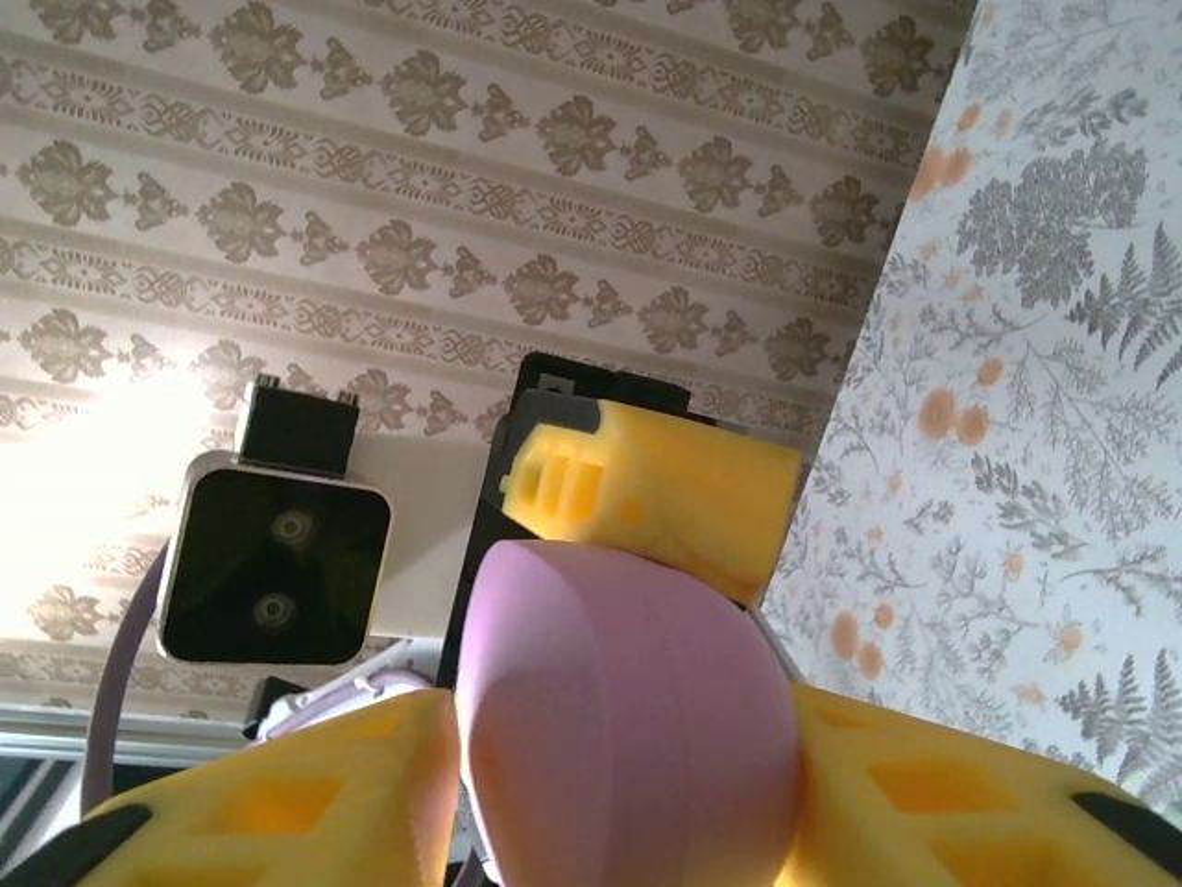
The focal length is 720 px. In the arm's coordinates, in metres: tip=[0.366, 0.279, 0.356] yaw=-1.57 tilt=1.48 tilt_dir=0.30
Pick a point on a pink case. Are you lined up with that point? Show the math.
Pink case: pixel (630, 738)
Going straight down, the gripper lands at: (605, 717)
Offset right in the image ≈ 0.023 m
Offset up in the image ≈ -0.014 m
Image right, in the arm's axes = (cos(yaw), sin(yaw)) = (cos(-1.57), sin(-1.57)) = (0.001, -1.000)
Image up, in the arm's axes = (-sin(yaw), cos(yaw)) = (1.000, 0.001)
Move = offset right × image right + offset up × image up = 0.023 × (0.001, -1.000) + (-0.014) × (1.000, 0.001) = (-0.014, -0.023) m
Goal = tip + move = (0.366, 0.279) + (-0.014, -0.023) = (0.352, 0.256) m
Length of the move = √((-0.014)² + (-0.023)²) = 0.027 m
Lined up (within 0.02 m)? 0.027 ≥ 0.02, so no
